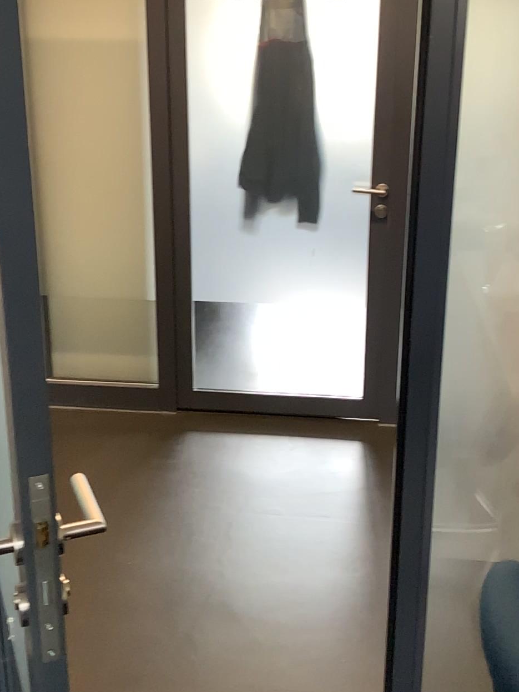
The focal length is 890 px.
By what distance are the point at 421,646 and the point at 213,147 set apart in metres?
2.13

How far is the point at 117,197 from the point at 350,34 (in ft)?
3.91

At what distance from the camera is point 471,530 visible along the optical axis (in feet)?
6.39

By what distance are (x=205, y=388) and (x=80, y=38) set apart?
5.13ft

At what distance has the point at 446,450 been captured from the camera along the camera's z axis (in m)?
1.89

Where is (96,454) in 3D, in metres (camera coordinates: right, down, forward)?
(-0.65, 0.44, 3.60)

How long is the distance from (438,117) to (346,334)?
86.7 inches

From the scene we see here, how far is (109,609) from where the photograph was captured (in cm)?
259

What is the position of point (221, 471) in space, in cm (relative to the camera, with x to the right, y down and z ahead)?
(-15, 48, 346)

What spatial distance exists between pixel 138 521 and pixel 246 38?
1.90 m

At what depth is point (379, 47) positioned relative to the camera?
335 cm

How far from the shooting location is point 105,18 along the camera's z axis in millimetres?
3524

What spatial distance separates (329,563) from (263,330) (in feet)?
4.10

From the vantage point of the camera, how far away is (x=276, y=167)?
3.62 m

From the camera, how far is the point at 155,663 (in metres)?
2.38

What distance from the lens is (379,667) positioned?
7.65 ft

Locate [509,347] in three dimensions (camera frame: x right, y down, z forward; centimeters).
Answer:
(51, 0, 179)

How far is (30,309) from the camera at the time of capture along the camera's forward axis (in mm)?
961
